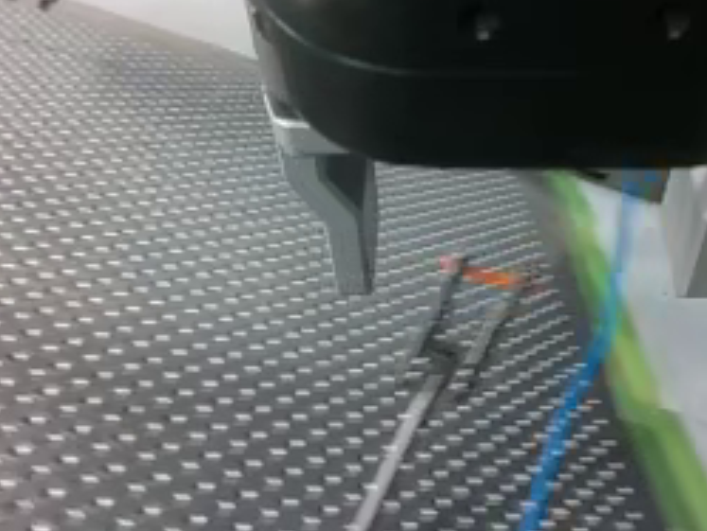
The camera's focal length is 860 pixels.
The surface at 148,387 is 0 cm above the table.
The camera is 30 cm above the table.
